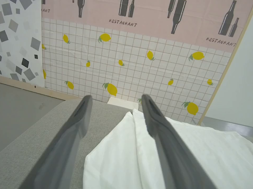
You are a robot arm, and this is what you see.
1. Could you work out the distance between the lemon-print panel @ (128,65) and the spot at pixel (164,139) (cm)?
Straight line: 84.6 centimetres.
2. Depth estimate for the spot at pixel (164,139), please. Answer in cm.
I'd estimate 9.1 centimetres.
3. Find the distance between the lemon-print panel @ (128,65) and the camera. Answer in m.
Looks like 0.903 metres.
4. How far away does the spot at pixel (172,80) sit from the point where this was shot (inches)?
Somewhere near 36.1 inches.
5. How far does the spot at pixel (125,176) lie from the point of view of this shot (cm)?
The camera is 23.8 centimetres from the spot at pixel (125,176).
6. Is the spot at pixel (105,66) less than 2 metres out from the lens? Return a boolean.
True
